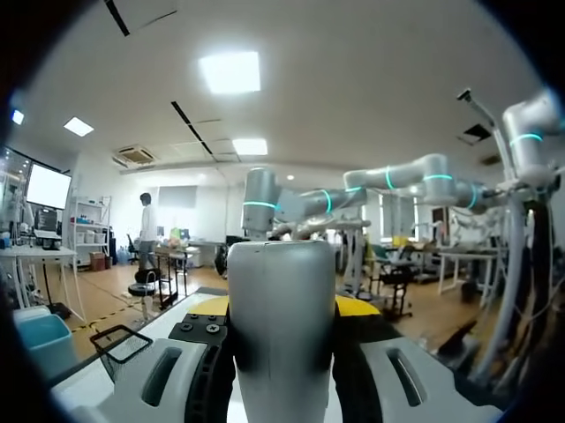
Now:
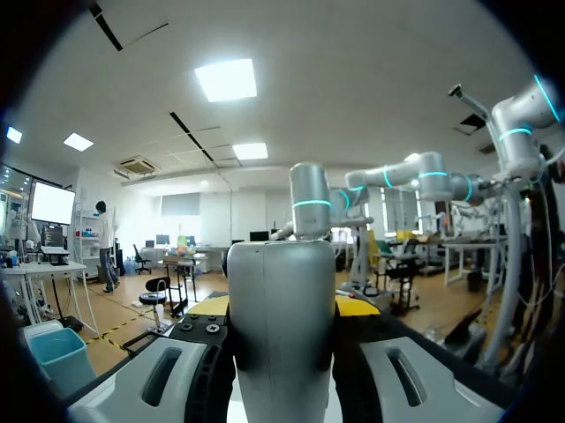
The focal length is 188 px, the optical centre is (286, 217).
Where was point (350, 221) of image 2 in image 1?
[347, 223]
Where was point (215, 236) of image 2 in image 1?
[210, 231]
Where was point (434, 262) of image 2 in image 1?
[429, 270]
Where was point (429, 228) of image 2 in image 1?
[425, 236]
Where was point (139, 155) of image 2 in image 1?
[138, 144]
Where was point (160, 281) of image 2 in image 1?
[149, 272]
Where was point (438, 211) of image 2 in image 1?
[435, 220]
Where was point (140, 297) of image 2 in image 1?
[129, 288]
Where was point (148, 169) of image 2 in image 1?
[147, 159]
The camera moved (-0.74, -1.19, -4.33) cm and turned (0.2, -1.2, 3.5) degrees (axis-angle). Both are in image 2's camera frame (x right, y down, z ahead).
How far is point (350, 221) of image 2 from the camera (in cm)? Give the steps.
Same point in image 1: (347, 223)
Lens distortion: small
With the camera's turn undone = (347, 223) rotated by (-0.2, 1.2, -3.5) degrees = (352, 220)
Parallax in x = 352 − 350 = 2 px, too small to triangulate
Depth by eye ≈ 203.2 cm
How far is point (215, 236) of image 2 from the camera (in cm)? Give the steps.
Same point in image 1: (210, 231)
Lens distortion: small
With the camera's turn undone = (210, 231) rotated by (-0.2, 1.2, -3.5) degrees = (216, 236)
Parallax in x = 216 − 215 = 1 px, too small to triangulate
Depth by eye ≈ 480.4 cm
